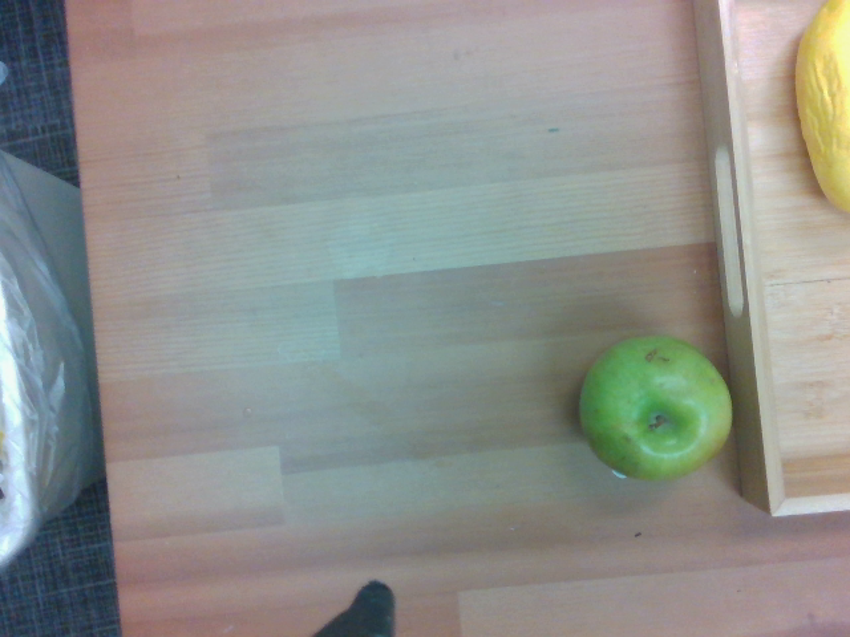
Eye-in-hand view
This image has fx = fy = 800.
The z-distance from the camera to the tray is 42 cm.
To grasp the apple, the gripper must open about 7 cm.
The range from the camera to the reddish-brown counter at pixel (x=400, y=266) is 44 cm.
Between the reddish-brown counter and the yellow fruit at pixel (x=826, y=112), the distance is 23 cm.
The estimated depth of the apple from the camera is 37 cm.
